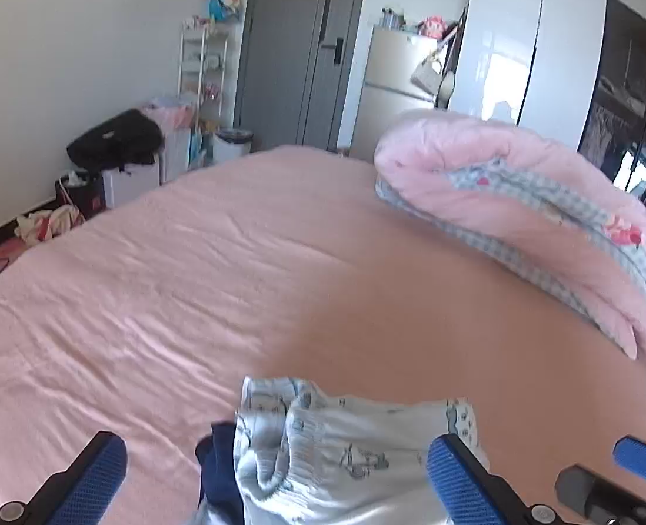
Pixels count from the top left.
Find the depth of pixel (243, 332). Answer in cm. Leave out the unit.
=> 43.9
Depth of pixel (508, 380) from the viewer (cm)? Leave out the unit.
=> 47.5
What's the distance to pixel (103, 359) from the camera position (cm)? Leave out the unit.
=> 34.5
